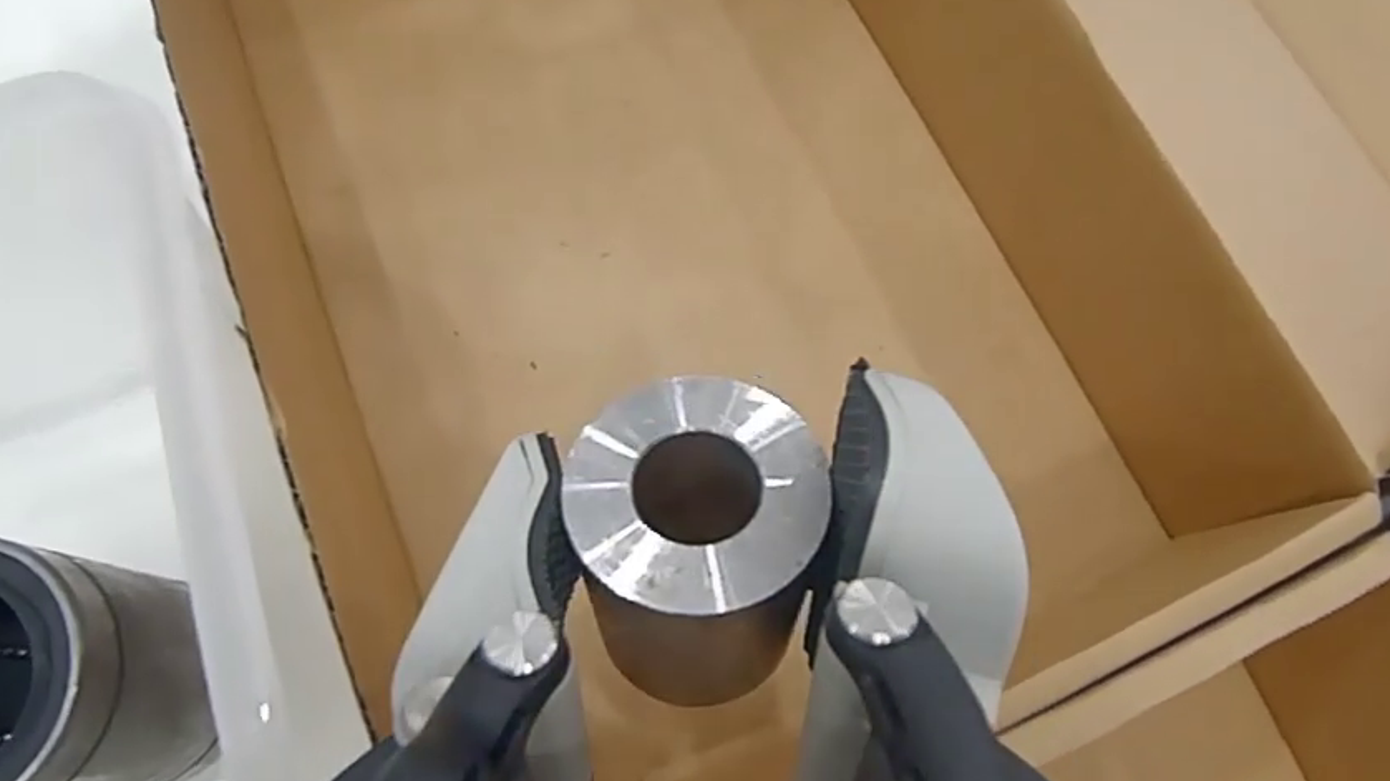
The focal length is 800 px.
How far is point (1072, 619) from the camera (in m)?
0.187
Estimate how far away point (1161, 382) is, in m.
0.210
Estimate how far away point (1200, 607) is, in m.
0.154
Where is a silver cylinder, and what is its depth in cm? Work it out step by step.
Pixel: (705, 468)
Endpoints: (585, 575), (829, 496)
Size in the image = √((829 - 585)² + (575 - 496)²) = 256 px
True size ≈ 3.5 cm
Depth = focal length × true size / size in the image = 800 × 3.5 / 256 = 10.9 cm
